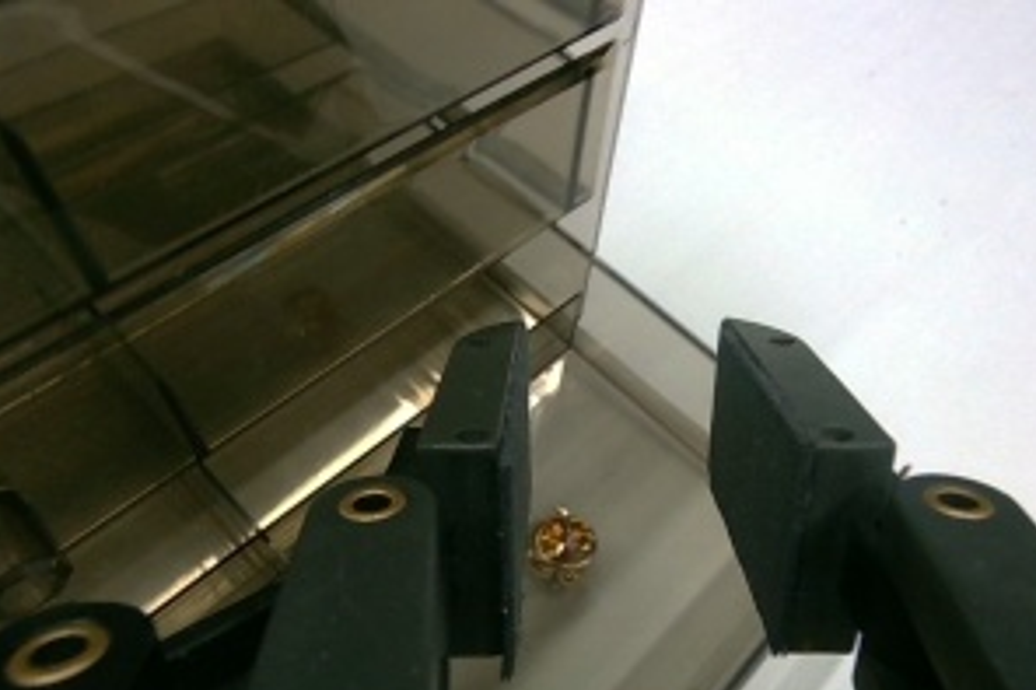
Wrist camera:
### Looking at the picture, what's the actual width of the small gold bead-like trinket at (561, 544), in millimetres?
12 millimetres.

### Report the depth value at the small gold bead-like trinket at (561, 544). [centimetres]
13.4 centimetres.

